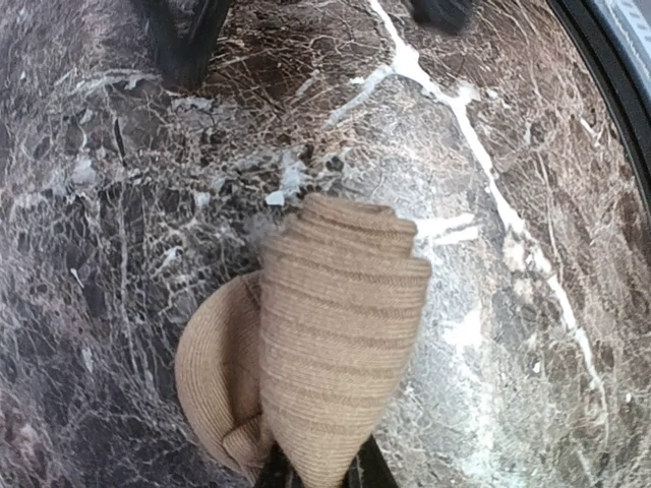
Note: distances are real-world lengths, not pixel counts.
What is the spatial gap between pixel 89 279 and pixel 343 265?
0.310 feet

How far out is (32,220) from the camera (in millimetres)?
106

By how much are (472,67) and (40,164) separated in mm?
184

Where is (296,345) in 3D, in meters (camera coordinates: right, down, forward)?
(-0.004, 0.019, 0.064)

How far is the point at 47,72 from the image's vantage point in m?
0.115

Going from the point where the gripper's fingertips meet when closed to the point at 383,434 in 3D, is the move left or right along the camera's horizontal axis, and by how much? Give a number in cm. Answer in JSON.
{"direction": "right", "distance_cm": 2.0}

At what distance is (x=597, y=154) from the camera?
4.88 inches

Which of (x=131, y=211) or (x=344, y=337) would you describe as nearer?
(x=344, y=337)

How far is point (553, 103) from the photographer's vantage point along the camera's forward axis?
4.95 inches

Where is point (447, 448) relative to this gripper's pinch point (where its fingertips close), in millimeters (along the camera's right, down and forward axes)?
(43, 18, 11)

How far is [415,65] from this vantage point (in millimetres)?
123

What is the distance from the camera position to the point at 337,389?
0.061 meters

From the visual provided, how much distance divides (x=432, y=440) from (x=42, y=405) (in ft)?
0.451

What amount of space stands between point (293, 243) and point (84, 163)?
9.9cm

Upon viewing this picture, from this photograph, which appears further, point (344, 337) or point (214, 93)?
point (214, 93)

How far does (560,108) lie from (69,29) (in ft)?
0.780

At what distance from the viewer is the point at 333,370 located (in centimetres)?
6.2

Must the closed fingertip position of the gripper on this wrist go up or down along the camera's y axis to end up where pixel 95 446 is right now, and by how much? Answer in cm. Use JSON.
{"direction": "down", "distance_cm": 2.0}

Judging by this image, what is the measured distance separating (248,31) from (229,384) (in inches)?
5.06

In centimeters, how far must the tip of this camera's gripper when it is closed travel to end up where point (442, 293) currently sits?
5.8

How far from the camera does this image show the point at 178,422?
100 mm

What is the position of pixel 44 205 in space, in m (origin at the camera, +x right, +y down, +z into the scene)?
(-0.106, -0.015, 0.107)

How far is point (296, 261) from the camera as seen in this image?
0.066 meters

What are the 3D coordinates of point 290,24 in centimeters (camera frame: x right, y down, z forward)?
(-1.1, -8.9, 12.2)
